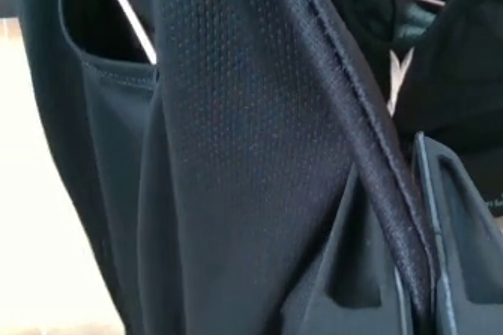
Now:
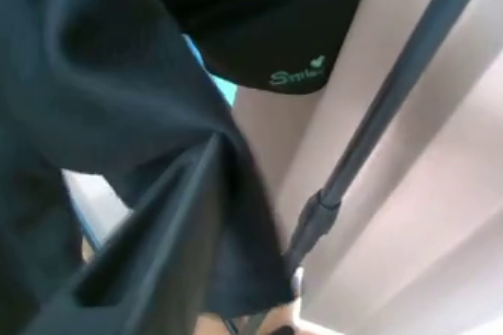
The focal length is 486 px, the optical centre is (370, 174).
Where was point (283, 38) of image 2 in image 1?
[482, 174]
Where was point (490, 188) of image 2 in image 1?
out of view
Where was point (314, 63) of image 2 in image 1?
out of view
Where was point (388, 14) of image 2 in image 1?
out of view
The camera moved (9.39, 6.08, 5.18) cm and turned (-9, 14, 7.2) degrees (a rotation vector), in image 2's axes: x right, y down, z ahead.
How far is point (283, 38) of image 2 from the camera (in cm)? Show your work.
In image 1: (482, 174)
Lens distortion: small
With the camera's turn undone = (482, 174) rotated by (9, -14, -7.2) degrees = (356, 91)
Shift in x = 356 - 283 = 73 px
Pixels from centre = 356 - 370 = -14 px
Depth = (focal length * move right - pixels from centre * move ahead) / shift = (486 * 9.39 - (-14) * 5.18) / 73 = (4563.54 - (-72.52)) / 73 = 4636.06 / 73 = 63.5 cm
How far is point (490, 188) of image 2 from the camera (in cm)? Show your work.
In image 1: out of view, so can't triangulate
Depth by eye: about 68.7 cm
